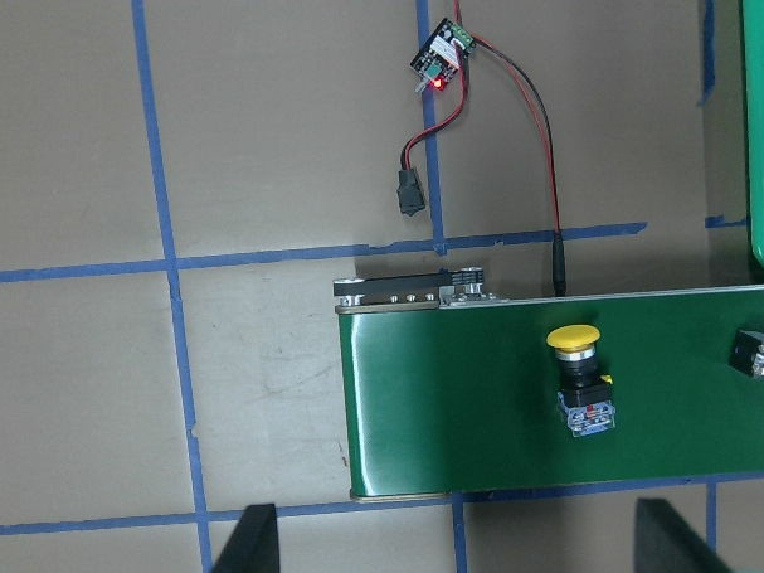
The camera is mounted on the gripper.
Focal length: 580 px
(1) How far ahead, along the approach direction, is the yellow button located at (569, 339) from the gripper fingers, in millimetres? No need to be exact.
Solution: 287 millimetres
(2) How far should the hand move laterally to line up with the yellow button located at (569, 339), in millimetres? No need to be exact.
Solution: right: 110 millimetres
